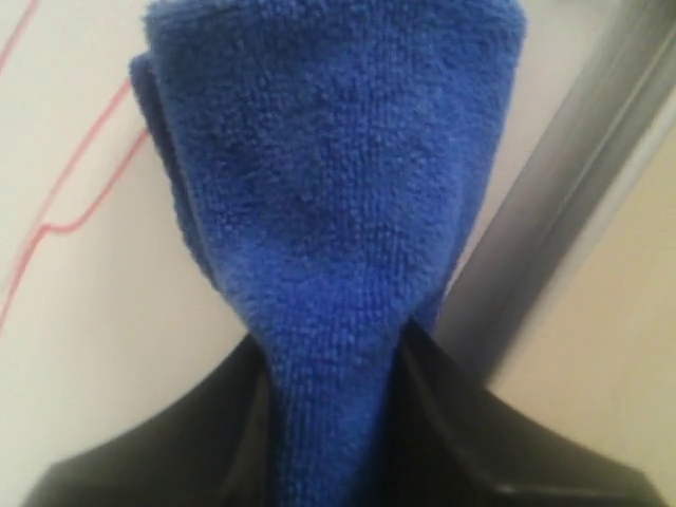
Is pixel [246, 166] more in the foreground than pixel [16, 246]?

yep

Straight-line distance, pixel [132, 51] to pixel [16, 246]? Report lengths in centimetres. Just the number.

6.2

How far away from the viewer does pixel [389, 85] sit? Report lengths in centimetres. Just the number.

8.9

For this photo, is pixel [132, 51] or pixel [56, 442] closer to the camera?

pixel [132, 51]

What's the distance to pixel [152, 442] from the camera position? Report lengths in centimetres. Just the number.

6.2

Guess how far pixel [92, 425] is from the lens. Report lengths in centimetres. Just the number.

15.1

